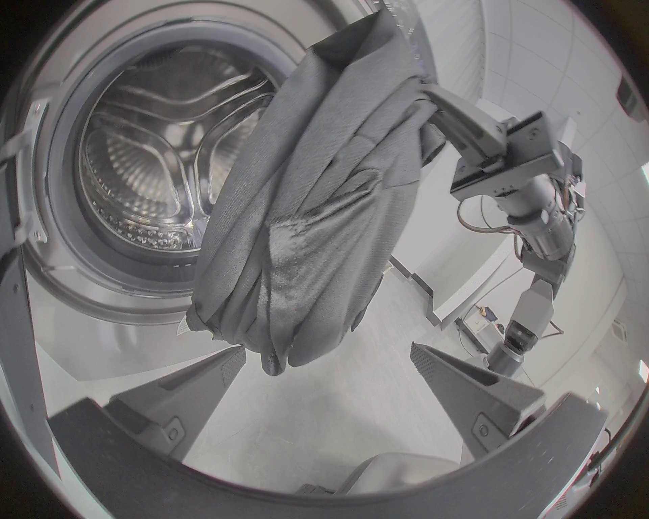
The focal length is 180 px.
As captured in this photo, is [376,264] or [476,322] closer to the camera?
[376,264]

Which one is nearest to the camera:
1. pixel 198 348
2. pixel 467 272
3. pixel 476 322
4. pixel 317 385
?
pixel 198 348

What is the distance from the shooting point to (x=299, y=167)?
89mm

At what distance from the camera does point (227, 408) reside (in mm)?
331

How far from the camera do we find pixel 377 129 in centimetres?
8.6

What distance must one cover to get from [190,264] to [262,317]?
22.8cm

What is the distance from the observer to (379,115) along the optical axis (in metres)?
0.08

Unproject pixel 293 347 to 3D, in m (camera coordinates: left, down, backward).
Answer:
(0.023, 0.068, -0.126)

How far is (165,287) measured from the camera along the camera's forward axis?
193 millimetres

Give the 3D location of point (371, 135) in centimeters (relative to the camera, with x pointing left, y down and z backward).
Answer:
(-2.8, -7.2, -8.7)

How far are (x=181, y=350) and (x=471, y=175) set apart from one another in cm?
55.8

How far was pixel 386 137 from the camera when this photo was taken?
9.1 cm

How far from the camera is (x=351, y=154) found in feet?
0.30

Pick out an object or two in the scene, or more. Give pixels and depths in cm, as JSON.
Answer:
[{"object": "hanging garment", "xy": [317, 203], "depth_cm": 9.8}]

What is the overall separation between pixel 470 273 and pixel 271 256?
2001 mm

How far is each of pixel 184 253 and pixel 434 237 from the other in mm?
2632

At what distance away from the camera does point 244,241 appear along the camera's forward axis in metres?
0.11

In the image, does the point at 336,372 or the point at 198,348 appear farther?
the point at 336,372
